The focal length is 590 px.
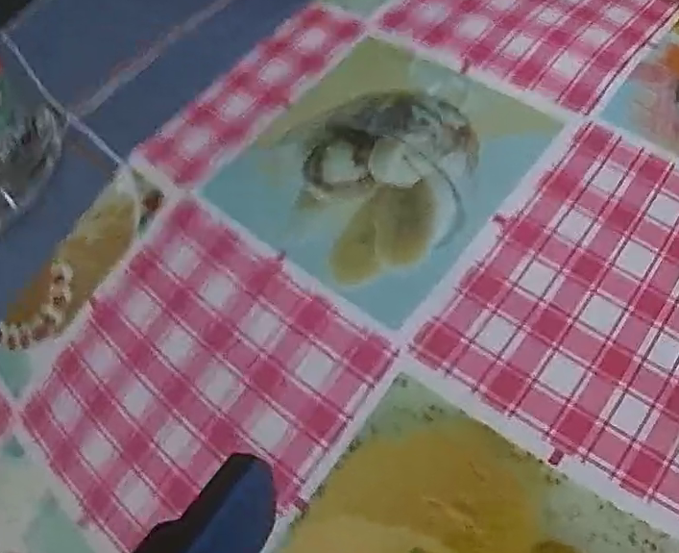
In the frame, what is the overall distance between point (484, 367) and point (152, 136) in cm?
20.0

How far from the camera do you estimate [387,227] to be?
0.735ft

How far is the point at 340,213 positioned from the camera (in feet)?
0.761

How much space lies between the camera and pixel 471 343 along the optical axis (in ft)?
0.636

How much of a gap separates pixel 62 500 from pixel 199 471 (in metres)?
0.066

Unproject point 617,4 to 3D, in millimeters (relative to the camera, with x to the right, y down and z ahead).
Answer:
(134, -143, 256)

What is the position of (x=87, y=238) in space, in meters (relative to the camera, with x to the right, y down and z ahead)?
(-0.121, -0.017, 0.262)

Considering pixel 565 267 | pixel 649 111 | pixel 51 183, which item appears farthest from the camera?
pixel 51 183

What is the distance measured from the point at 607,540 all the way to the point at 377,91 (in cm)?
20.6

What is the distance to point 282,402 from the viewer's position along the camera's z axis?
202mm

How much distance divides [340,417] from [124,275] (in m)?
0.118

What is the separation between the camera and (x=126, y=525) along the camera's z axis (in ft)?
0.638

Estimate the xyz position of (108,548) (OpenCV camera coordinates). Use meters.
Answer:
(-0.092, 0.096, 0.192)

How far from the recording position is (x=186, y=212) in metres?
0.252

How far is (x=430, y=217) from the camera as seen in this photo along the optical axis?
22.2 centimetres

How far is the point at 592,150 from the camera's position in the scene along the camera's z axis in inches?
8.58

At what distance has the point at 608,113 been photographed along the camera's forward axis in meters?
0.224

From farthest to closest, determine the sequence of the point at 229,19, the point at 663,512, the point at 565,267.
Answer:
the point at 229,19, the point at 565,267, the point at 663,512

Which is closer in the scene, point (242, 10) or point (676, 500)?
point (676, 500)

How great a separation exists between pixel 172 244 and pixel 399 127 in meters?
0.109

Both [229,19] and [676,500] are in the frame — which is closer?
[676,500]

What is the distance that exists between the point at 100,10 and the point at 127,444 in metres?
0.310

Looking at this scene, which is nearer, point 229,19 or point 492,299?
point 492,299
